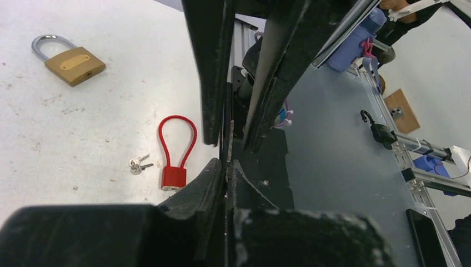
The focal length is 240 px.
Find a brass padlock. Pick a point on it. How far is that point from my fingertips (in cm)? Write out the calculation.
Where the fingertips would meet: at (225, 163), depth ≈ 14.9 cm
Brass padlock: at (71, 64), depth ≈ 37.2 cm
Ahead = object depth − fingertip depth = 37.2 − 14.9 = 22.3 cm
Right of the fingertips ≈ -24.9 cm
Down from the fingertips ≈ -13.0 cm
Straight-line distance = √(ahead² + right² + down²) = √(22.3² + (-24.9)² + (-13.0)²) = 35.9 cm
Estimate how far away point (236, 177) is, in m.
0.109
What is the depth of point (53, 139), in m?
0.320
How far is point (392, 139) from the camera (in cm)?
65.5
